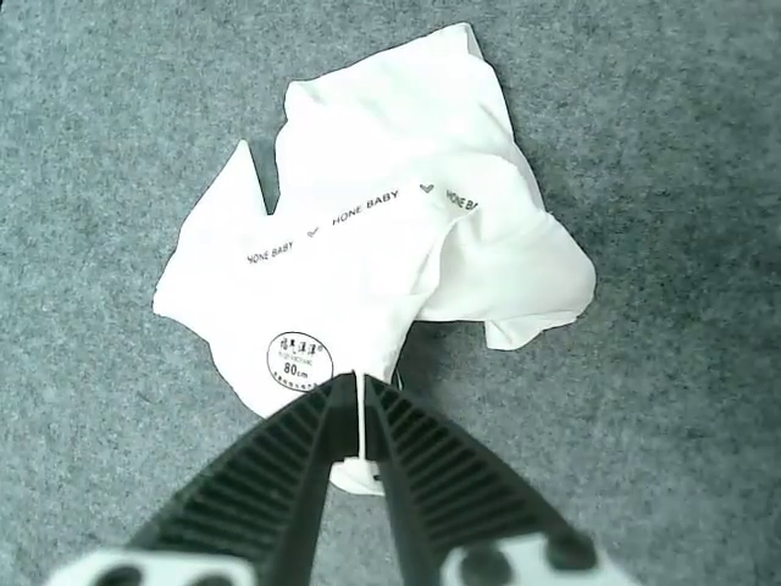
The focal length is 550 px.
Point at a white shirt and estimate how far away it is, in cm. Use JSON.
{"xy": [365, 256], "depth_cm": 20.2}
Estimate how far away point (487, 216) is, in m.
0.216
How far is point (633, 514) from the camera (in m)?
0.247
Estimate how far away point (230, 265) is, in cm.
23.5
